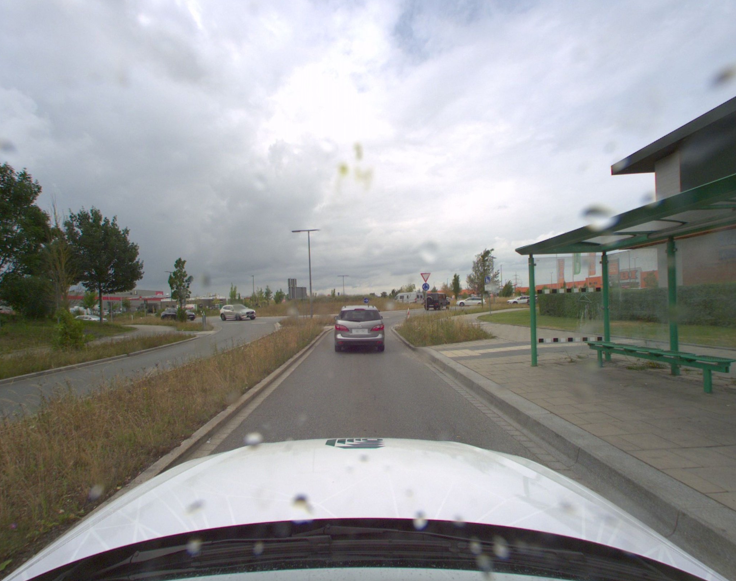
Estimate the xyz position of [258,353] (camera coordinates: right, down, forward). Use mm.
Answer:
(-2852, 1615, 8853)

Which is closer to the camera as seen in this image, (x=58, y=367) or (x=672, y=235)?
(x=672, y=235)

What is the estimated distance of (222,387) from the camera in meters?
4.99

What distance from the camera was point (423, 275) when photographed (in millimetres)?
27523

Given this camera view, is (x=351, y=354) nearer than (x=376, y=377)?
No

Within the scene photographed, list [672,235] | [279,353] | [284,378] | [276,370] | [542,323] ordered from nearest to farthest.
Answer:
1. [672,235]
2. [284,378]
3. [276,370]
4. [279,353]
5. [542,323]

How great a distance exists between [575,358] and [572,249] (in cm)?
232

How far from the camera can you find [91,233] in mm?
22592

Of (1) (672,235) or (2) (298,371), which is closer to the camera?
(1) (672,235)

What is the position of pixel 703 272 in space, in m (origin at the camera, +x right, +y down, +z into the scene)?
(4.96, -0.24, 5.51)

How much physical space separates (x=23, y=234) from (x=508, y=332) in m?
22.6

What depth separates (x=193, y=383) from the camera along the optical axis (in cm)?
587

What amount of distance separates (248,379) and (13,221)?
66.4 ft

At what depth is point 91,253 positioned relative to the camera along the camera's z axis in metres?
21.8

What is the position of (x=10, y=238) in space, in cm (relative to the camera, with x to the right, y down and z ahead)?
(-1662, -235, 1545)

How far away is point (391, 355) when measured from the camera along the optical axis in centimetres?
1098

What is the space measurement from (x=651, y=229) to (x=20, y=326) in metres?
28.0

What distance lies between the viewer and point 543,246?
6672 millimetres

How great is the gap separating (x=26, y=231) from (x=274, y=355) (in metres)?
16.5

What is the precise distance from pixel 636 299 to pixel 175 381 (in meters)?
17.2

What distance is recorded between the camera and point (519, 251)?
7.44m

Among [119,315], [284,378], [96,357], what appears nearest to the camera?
[284,378]

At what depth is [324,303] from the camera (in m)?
43.0
